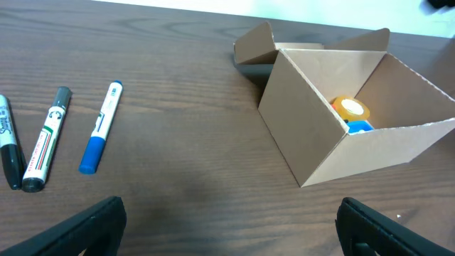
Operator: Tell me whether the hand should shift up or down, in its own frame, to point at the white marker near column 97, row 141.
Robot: You'd move down.
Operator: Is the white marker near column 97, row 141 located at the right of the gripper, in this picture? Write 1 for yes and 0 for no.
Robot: 0
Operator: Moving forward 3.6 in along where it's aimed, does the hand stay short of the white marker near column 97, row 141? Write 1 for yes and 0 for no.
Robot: 1
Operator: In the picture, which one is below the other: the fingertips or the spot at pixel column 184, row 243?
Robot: The spot at pixel column 184, row 243 appears below the fingertips in the picture.
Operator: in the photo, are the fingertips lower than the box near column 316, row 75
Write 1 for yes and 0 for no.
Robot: 1.
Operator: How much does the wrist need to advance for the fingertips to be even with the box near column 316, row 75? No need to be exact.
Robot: 27 cm from the fingertips.
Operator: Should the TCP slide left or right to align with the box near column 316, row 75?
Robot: From what I can see, right.
